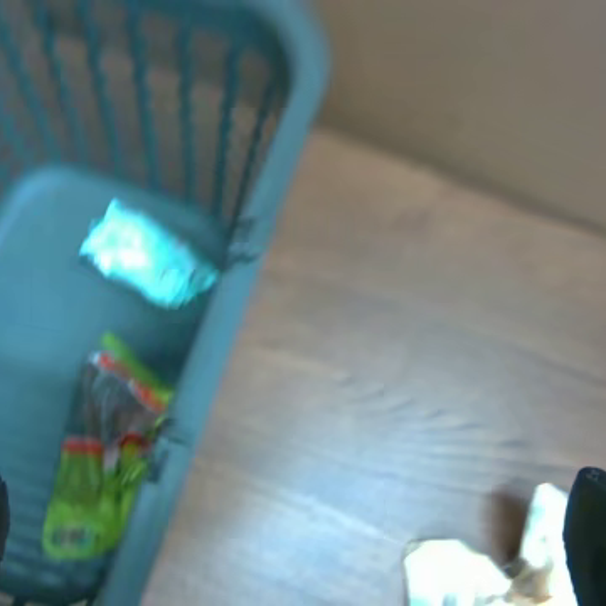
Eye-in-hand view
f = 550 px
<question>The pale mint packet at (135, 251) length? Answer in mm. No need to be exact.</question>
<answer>Around 111 mm long.</answer>
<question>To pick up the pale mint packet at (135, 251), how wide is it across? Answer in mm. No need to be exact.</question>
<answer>roughly 59 mm</answer>
